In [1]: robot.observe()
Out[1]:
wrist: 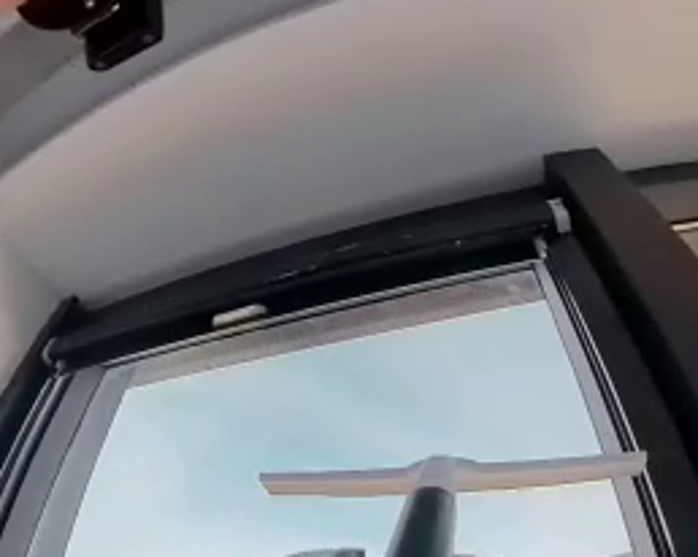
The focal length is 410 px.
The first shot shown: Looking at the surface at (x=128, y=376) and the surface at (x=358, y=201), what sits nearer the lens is the surface at (x=358, y=201).
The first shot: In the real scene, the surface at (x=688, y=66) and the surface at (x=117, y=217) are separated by 82 cm, point to point.
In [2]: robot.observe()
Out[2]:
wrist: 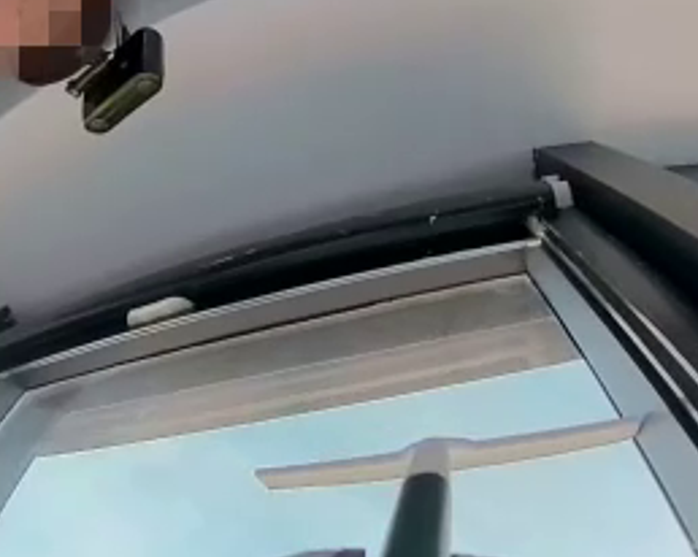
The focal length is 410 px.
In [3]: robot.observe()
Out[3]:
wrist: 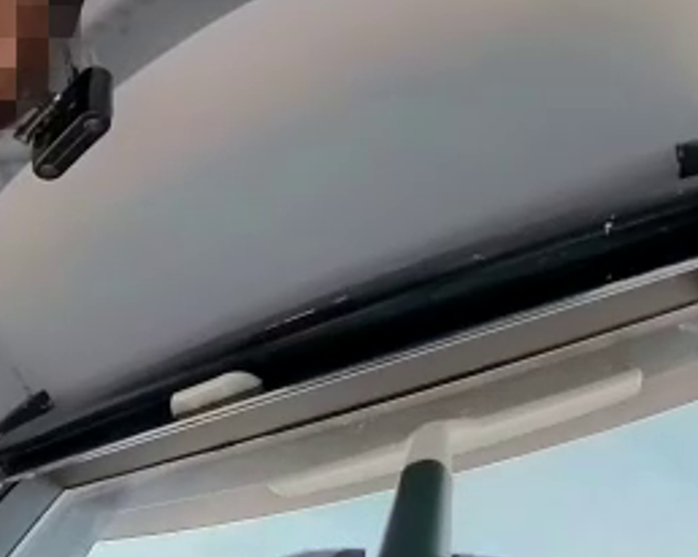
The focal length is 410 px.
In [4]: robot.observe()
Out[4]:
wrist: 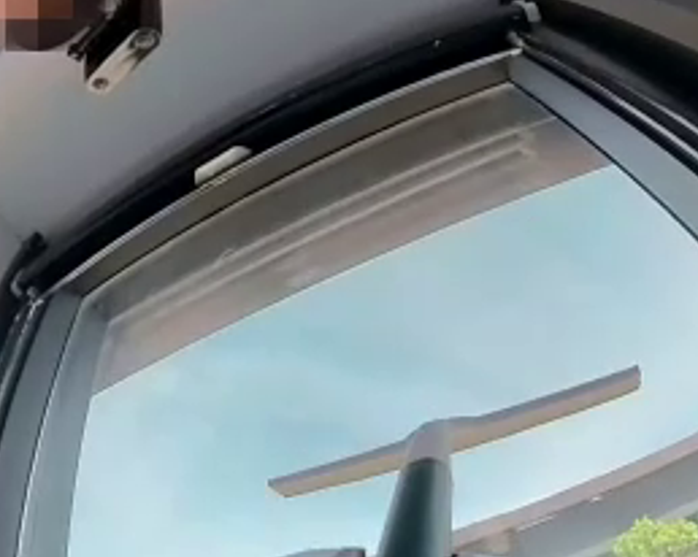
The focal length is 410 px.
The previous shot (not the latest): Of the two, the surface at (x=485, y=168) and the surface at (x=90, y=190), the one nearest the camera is the surface at (x=485, y=168).
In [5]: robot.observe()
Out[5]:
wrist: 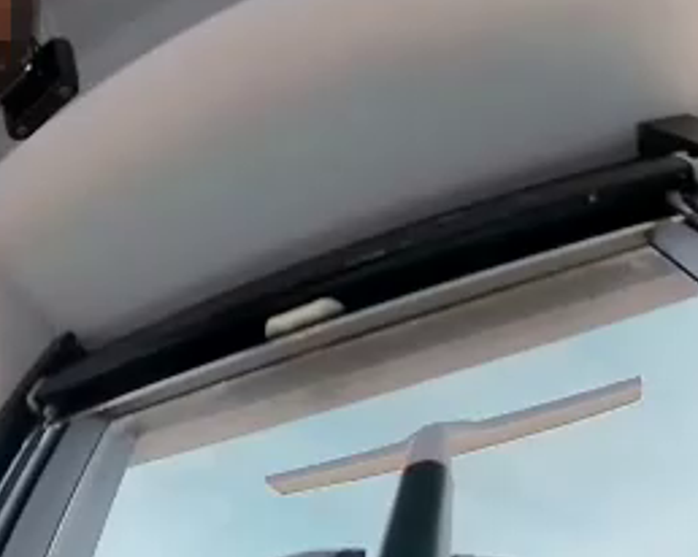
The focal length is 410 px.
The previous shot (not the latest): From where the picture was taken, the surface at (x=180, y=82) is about 56 cm away.
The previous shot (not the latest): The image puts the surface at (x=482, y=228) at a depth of 42 cm.
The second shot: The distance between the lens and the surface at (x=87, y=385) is 53 cm.
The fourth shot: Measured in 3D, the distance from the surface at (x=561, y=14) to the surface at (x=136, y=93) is 54 cm.
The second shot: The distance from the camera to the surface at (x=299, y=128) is 47 cm.
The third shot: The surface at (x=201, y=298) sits 43 cm from the camera.
